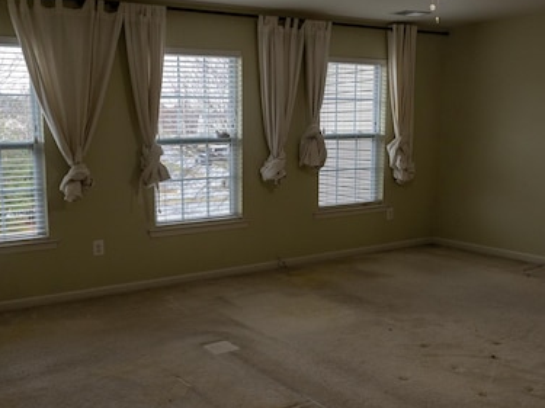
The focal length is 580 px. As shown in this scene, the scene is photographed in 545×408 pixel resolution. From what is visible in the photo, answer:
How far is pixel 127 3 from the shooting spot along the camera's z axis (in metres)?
4.36

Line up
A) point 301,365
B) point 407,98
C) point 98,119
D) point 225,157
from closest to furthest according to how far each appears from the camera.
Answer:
point 301,365, point 98,119, point 225,157, point 407,98

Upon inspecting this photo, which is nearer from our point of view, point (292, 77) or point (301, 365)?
point (301, 365)

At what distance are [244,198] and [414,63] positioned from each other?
2.42 metres

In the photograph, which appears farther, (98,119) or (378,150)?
(378,150)

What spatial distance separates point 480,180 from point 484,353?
316 cm

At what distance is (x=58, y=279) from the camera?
438 cm

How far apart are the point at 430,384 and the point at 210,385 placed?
1.16 metres

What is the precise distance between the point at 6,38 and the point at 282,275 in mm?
3022

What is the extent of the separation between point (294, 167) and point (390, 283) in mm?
1400

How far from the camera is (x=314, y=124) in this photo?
559 centimetres

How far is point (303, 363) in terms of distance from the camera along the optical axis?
11.1 ft

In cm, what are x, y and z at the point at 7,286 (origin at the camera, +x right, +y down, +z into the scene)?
(-197, 62, 415)

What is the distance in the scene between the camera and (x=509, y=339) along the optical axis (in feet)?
12.7

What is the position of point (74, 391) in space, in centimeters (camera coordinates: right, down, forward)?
(-103, 98, 294)

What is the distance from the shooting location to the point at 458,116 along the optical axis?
21.4ft

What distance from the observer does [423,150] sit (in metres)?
6.68

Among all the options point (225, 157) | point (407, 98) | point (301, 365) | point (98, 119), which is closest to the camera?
point (301, 365)

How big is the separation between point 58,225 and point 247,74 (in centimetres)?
212

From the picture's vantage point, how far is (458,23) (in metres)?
6.26

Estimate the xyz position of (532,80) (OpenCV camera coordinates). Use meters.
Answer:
(2.45, -1.17, 5.87)

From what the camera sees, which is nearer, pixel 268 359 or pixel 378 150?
pixel 268 359

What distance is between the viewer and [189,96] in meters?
4.89
